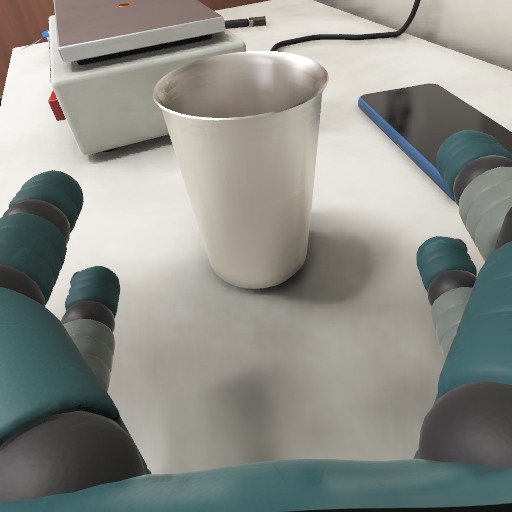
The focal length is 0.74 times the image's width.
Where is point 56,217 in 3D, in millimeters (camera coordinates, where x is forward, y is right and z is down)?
(98, -51, -10)

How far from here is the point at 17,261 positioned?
0.078m

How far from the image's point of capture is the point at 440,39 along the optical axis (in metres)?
0.438

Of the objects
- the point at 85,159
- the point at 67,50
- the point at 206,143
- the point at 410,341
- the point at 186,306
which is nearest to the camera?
the point at 206,143

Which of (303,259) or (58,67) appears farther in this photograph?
(58,67)

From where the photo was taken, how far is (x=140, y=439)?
14.3cm

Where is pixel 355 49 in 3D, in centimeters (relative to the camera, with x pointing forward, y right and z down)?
(43.6, 11.3, -23.5)

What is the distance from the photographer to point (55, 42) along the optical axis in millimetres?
322

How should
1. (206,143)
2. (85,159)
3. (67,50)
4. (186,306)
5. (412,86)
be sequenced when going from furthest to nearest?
(412,86) > (85,159) > (67,50) > (186,306) > (206,143)

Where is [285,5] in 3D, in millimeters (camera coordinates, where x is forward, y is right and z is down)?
(613, 47, -400)

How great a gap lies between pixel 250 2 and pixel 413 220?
0.650 m

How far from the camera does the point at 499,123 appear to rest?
29.0cm

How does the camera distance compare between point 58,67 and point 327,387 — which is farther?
point 58,67

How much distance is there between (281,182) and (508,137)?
0.667 feet

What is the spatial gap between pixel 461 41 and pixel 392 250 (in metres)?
0.344

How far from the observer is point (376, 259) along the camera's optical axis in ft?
0.655

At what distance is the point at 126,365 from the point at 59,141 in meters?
0.244

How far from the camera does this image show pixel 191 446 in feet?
0.459

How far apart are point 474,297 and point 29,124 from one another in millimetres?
406

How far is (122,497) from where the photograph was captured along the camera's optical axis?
37 millimetres

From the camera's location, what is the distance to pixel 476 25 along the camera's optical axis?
0.392 meters

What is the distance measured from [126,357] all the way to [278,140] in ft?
0.370

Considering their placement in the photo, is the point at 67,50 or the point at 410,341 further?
the point at 67,50
